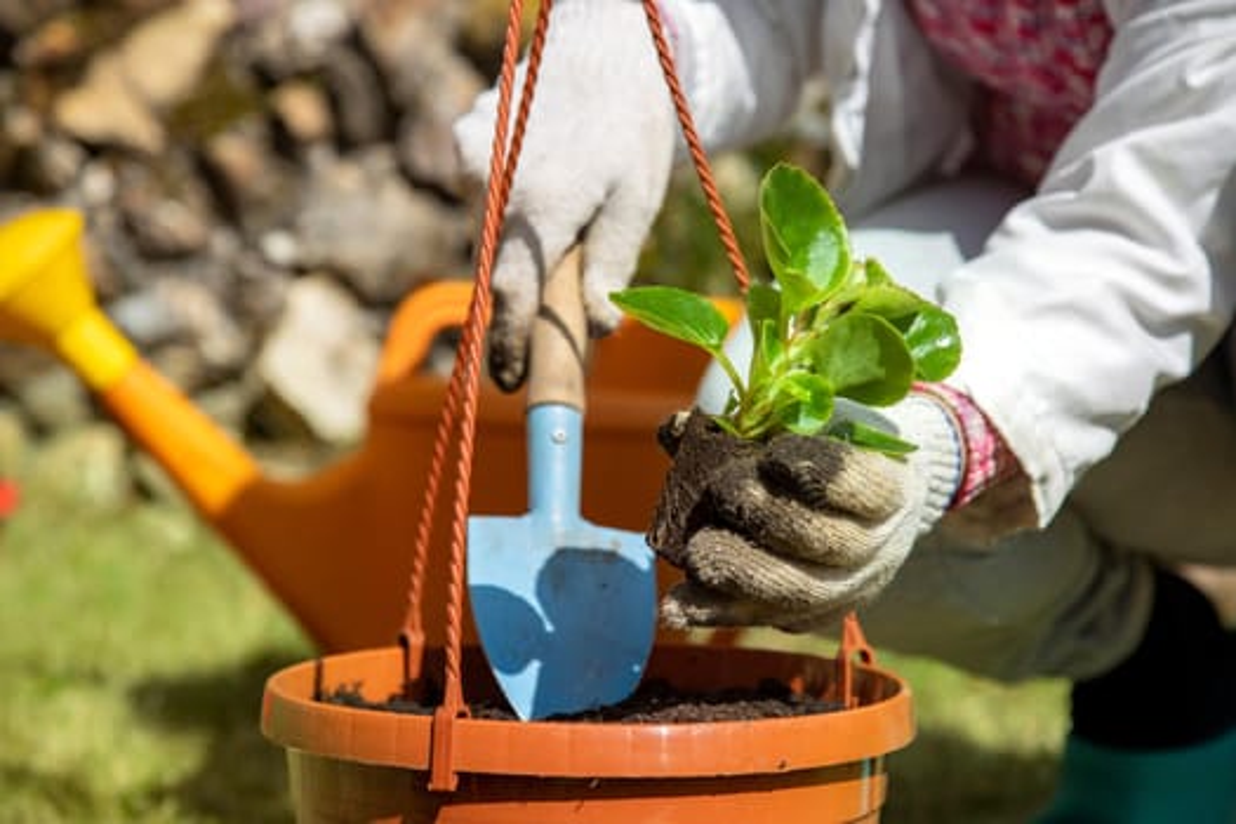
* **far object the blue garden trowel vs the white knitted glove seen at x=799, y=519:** blue garden trowel
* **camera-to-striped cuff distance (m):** 1.19
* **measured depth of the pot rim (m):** 1.09
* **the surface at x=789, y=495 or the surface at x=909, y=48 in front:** surface at x=789, y=495
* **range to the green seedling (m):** 1.16
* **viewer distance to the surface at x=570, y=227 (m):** 1.29
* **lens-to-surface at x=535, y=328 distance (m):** 1.27
